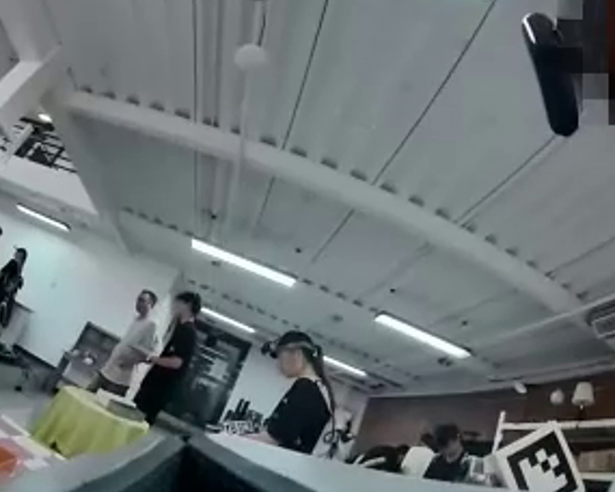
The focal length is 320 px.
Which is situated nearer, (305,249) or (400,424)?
(305,249)

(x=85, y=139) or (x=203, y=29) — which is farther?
(x=85, y=139)

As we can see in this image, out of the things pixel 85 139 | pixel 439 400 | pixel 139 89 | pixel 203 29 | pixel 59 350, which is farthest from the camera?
pixel 439 400

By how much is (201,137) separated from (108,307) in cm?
337.8

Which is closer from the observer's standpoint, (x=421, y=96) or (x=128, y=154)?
(x=421, y=96)

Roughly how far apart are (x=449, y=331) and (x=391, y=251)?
1874mm

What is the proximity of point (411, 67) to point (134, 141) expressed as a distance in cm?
247.2

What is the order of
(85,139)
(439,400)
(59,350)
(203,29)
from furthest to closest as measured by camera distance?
(439,400) > (59,350) > (85,139) > (203,29)

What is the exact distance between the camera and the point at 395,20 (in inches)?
64.79

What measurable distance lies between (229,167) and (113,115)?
1.13 meters

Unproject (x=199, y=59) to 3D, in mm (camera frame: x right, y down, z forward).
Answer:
(-647, -1302, 2029)

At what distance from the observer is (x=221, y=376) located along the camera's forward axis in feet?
17.22

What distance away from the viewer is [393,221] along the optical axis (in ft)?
8.87

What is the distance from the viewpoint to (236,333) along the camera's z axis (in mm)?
5649

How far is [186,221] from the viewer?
3976 mm

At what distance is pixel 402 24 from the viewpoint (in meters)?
1.66

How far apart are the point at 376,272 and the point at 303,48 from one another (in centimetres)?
251.9

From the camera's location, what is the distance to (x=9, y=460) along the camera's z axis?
27.6 centimetres

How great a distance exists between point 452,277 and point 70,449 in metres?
3.58

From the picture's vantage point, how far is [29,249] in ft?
13.16

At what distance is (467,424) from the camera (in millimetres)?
5003

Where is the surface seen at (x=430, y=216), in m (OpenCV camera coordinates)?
(0.993, -0.237, 2.779)

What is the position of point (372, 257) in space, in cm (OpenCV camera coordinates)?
(67.7, 12.0, 359.9)
